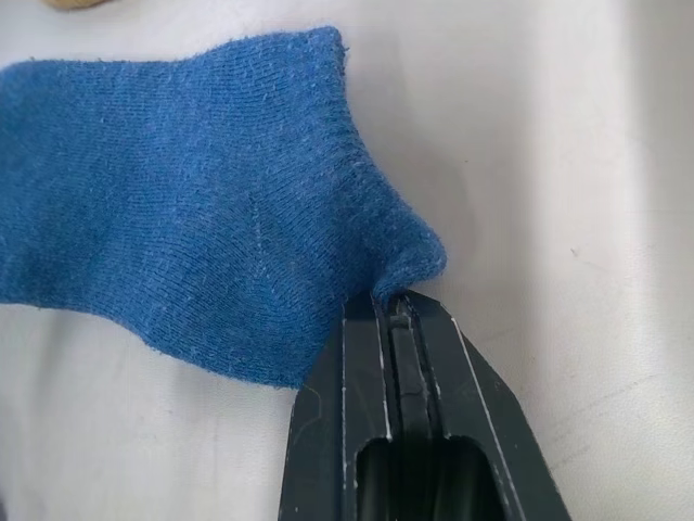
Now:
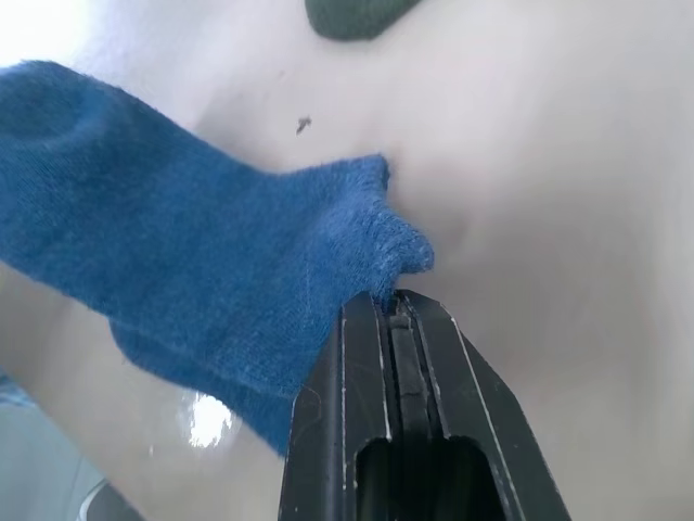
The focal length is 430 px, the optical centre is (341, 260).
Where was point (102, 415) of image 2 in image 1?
out of view
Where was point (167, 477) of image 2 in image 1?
out of view
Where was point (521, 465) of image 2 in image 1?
on the gripper
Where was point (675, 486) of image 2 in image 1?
out of view
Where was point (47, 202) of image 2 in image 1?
out of view
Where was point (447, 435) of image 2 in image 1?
on the gripper
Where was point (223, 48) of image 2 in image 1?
out of view
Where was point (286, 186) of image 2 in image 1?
moved
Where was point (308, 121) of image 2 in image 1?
out of view
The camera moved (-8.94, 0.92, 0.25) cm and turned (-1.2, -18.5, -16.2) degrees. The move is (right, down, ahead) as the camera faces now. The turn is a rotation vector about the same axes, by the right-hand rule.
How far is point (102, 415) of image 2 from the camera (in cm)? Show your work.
In image 1: out of view, so can't triangulate
Estimated depth ≈ 19.6 cm
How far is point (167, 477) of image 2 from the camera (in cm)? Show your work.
In image 1: out of view, so can't triangulate
Estimated depth ≈ 17.0 cm
